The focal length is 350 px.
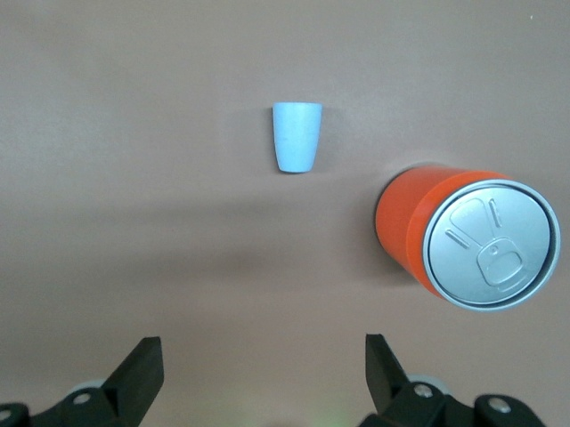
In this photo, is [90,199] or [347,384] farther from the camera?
[347,384]

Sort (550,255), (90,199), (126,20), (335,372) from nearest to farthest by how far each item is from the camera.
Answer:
(550,255) → (126,20) → (90,199) → (335,372)

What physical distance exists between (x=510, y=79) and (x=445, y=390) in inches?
22.35

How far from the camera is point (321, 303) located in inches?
24.67

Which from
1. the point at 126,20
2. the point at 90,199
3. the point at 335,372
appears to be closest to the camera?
the point at 126,20

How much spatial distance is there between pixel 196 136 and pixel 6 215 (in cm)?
36.8

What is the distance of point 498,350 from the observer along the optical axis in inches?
25.15

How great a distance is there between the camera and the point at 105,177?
0.59 metres

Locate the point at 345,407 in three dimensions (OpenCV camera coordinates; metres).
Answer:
(0.113, 0.376, 0.666)

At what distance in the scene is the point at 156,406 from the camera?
669 millimetres

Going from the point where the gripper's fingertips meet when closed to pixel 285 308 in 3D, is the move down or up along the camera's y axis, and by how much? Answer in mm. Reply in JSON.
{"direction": "down", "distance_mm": 111}

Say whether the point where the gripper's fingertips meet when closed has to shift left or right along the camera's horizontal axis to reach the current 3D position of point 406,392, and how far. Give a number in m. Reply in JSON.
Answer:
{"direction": "right", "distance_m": 0.049}

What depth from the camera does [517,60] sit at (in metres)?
0.55

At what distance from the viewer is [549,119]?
0.56 metres

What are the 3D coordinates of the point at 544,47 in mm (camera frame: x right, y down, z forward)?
(410, -267, 544)

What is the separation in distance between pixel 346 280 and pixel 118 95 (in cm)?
50.0

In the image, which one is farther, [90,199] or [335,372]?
[335,372]

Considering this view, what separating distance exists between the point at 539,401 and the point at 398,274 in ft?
1.26

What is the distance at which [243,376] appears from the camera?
2.153 ft

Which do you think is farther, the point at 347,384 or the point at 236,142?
the point at 347,384

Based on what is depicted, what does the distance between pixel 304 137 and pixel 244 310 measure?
32.8 cm

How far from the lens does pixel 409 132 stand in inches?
22.47

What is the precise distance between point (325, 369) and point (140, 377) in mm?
587

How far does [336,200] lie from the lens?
1.945 feet

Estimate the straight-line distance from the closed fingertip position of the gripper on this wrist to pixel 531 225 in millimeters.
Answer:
402

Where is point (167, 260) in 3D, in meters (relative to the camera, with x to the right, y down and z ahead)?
(-0.213, 0.081, 0.615)

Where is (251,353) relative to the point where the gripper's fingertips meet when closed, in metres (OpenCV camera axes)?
(-0.056, 0.202, 0.483)
